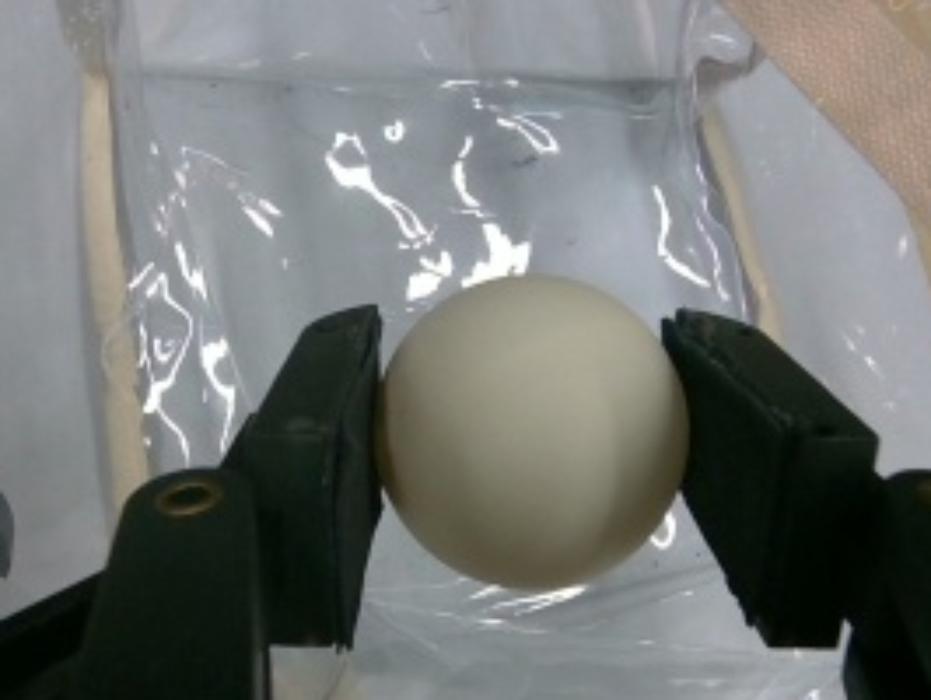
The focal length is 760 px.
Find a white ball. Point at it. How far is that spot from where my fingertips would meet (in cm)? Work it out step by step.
Where the fingertips would meet: pixel (524, 369), depth ~ 11.2 cm
White ball: pixel (533, 404), depth ~ 8.4 cm
Ahead = object depth - fingertip depth = 8.4 - 11.2 = -2.8 cm
Right of the fingertips ~ -0.1 cm
Down from the fingertips ~ 0.2 cm
Straight-line distance = sqrt(ahead**2 + right**2 + down**2) = sqrt((-2.8)**2 + (-0.1)**2 + 0.2**2) = 2.8 cm
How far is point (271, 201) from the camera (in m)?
0.267
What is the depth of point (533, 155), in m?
0.302
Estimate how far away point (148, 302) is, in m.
0.245
